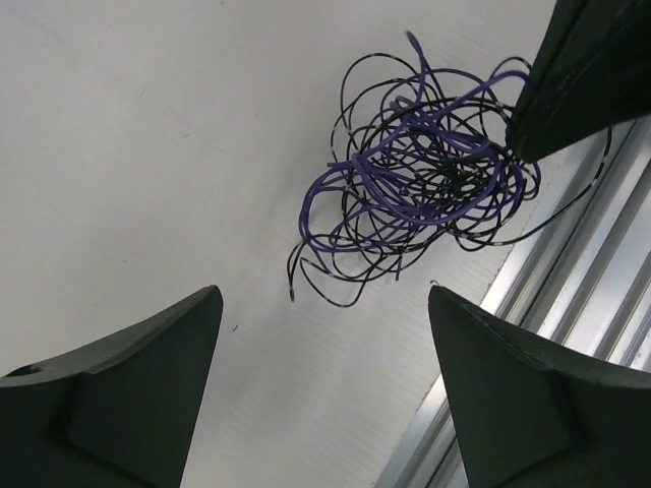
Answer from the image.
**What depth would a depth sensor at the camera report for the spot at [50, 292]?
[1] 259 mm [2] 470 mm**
[1] 259 mm

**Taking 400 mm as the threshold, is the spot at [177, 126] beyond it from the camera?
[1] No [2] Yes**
[1] No

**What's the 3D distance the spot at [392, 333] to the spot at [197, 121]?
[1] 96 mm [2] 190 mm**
[2] 190 mm

